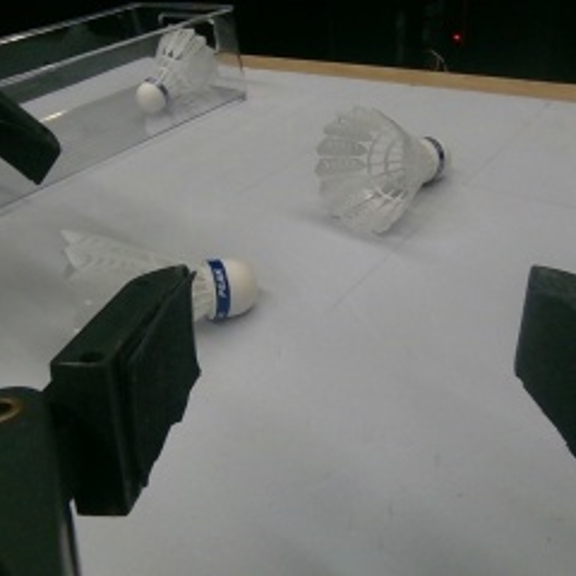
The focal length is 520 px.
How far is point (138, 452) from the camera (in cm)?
7.7
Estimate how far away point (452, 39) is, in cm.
185.9
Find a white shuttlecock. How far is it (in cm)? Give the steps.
Pixel: (378, 162)
Edge pixels: (330, 122), (410, 202)
Span in pixels = sqrt((410 - 330)^2 + (202 - 122)^2) = 113 px
Real span: about 6.0 cm
Distance from the camera = focal length * real span / span in pixels = 520 * 6.0 / 113 = 27.6 cm
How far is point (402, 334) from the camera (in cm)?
21.2
